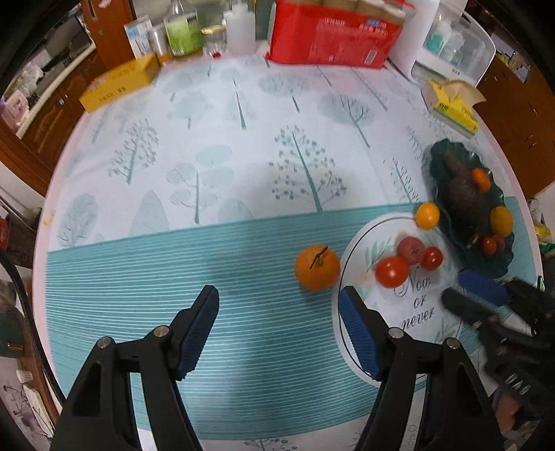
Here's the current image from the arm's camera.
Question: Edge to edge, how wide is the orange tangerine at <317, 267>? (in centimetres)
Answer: It measures about 4 cm.

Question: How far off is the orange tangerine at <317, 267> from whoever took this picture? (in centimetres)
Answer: 17 cm.

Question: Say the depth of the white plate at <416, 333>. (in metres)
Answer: About 0.18 m.

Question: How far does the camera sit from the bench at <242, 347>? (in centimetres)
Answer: 17 cm or so.

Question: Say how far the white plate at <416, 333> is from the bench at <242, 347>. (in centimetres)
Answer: Just about 18 cm.

